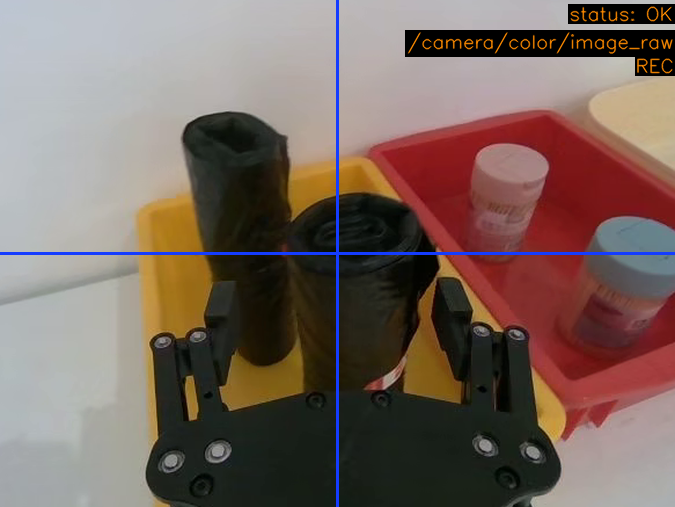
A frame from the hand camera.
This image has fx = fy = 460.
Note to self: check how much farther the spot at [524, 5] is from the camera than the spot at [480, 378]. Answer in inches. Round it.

Relative to the spot at [480, 378], the spot at [524, 5] is further back by 8 inches.

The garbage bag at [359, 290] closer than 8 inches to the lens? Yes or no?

yes

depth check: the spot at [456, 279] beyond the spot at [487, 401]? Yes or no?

yes

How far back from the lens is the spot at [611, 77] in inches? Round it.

The estimated depth of the spot at [611, 77] from the camera is 17 inches.

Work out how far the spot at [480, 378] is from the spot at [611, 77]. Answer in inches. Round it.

Measured in 3D, the distance from the spot at [480, 378] to the spot at [611, 77] is 17 inches.

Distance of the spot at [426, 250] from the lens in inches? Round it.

Judging by eye, the spot at [426, 250] is 7 inches from the camera.

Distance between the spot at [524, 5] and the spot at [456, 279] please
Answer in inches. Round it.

Straight-line distance, the spot at [524, 5] to the spot at [456, 279]: 11 inches.

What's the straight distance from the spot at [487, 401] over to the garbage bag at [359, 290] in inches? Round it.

Measured point to point, the spot at [487, 401] and the garbage bag at [359, 290] are 2 inches apart.

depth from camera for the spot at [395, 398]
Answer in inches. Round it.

Relative to the camera, the spot at [395, 398] sits at a depth of 5 inches.

